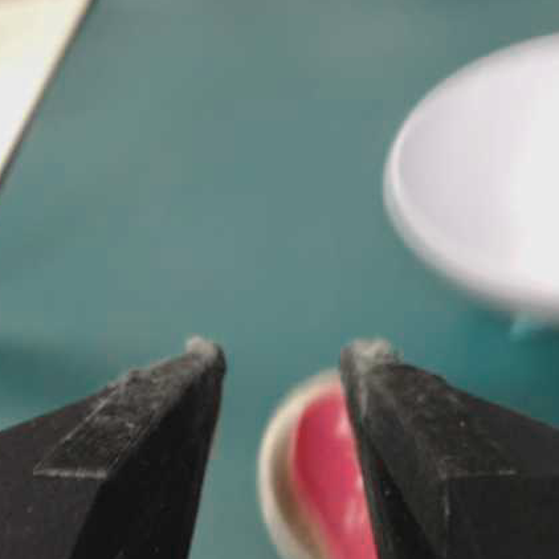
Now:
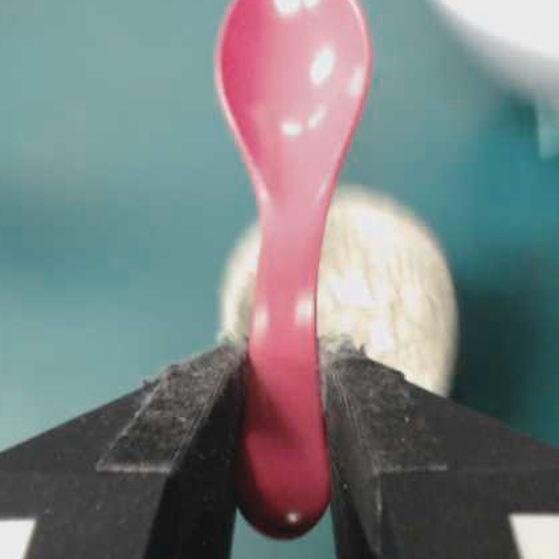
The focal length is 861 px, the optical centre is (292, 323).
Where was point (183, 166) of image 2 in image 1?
[234, 346]
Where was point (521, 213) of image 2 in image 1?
[503, 392]
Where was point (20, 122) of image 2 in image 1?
[103, 306]
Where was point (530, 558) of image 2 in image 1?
on the gripper
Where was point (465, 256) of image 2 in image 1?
hidden
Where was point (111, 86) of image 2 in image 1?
[177, 276]
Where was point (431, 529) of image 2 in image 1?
on the gripper
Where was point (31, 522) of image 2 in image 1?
on the gripper
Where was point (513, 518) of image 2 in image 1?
on the gripper
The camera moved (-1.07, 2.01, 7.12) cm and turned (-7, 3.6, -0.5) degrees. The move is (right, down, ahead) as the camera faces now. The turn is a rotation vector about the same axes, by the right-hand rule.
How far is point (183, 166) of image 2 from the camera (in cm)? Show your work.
In image 1: (234, 346)
Lens distortion: small
Without the rotation = (234, 346) rotated by (7, -3.6, 0.5) degrees = (179, 240)
Disparity in y = 240 - 166 = 74 px
Pixels from centre = 240 - 323 = -83 px
Depth = (focal length * move down - pixels from centre * move ahead) / disparity = (861 * 2.01 - (-83) * 7.12) / 74 = (1730.61 - (-590.96)) / 74 = 2321.57 / 74 = 31.4 cm
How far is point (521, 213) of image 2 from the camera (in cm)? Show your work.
In image 1: (503, 392)
Lens distortion: small
Without the rotation = (503, 392) rotated by (7, -3.6, 0.5) degrees = (446, 288)
Disparity in x = 446 - 521 = -75 px
Pixels from centre = 446 - 292 = 154 px
Depth = (focal length * move right - pixels from centre * move ahead) / disparity = (861 * (-1.07) - 154 * 7.12) / (-75) = (-921.27 - 1096.48) / (-75) = -2017.75 / (-75) = 26.9 cm
